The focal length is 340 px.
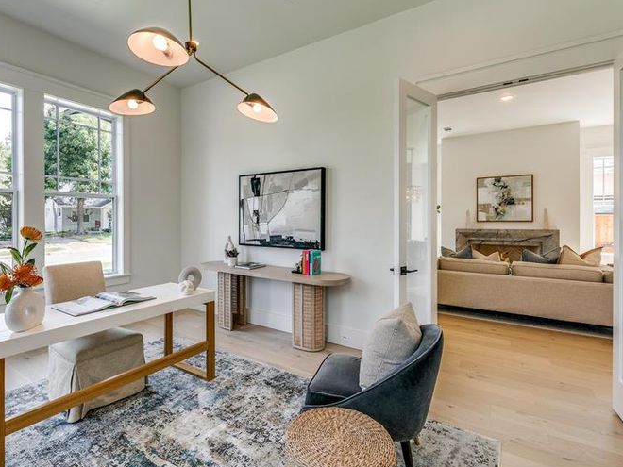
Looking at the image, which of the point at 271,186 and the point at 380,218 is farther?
the point at 271,186

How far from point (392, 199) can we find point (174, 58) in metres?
2.27

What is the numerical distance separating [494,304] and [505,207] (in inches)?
134

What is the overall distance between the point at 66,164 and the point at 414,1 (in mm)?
3964

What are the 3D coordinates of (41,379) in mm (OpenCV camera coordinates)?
(-2222, 1197, 2631)

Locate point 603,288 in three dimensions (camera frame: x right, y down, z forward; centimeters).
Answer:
(317, 59, 410)

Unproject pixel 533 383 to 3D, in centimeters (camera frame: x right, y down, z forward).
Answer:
(176, 120, 298)

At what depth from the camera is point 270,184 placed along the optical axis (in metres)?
4.07

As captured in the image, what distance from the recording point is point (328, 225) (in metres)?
3.77

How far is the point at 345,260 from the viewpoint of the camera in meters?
3.69

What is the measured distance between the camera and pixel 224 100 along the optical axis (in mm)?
4425

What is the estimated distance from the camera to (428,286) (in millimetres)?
3057

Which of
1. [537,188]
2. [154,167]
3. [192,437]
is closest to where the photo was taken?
[192,437]

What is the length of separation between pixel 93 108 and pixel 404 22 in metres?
3.57

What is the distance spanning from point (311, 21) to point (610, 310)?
4.41 m

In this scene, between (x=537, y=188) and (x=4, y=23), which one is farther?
(x=537, y=188)

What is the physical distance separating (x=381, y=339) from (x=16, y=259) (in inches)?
76.7

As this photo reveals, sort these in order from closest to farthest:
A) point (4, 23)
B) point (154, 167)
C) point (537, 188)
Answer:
point (4, 23), point (154, 167), point (537, 188)

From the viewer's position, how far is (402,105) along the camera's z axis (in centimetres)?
274

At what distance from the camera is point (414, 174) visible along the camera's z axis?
119 inches

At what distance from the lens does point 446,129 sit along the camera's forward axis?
702 cm

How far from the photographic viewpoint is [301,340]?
3509 millimetres

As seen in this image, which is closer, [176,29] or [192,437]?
[192,437]
